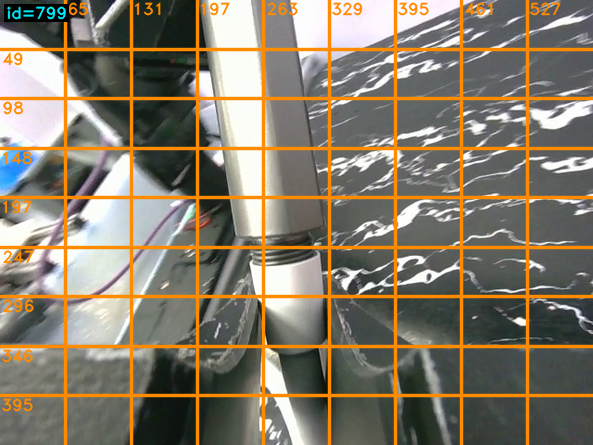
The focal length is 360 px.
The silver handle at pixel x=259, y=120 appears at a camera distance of 10.1 cm.
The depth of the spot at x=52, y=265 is 74.8 cm.
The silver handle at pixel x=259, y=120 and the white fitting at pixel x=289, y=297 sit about 5.1 cm from each other.
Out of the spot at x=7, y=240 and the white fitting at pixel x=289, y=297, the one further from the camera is the spot at x=7, y=240.
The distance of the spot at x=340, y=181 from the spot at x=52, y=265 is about 67.9 cm.
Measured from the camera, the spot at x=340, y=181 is 38.5 cm away.
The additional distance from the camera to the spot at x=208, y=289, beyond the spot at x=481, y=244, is 14.4 cm.
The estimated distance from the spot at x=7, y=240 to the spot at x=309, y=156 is 117.4 cm.
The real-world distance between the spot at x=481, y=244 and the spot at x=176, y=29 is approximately 23.1 cm.
